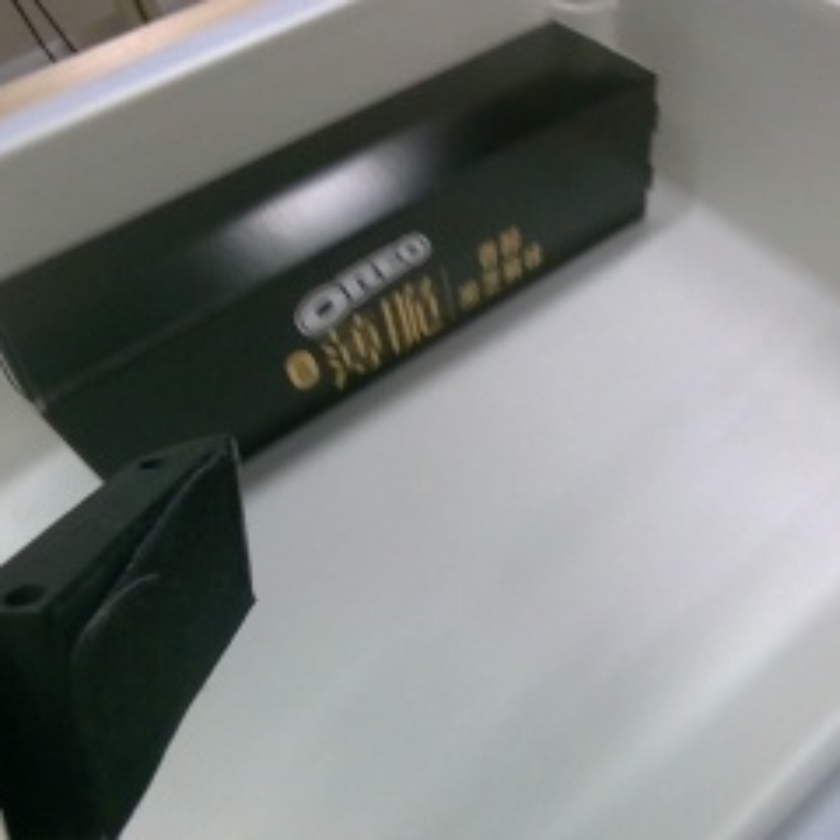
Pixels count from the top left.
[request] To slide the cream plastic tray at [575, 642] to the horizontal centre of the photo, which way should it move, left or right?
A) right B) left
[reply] B
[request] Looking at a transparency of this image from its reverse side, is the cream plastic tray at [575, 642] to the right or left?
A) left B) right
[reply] A
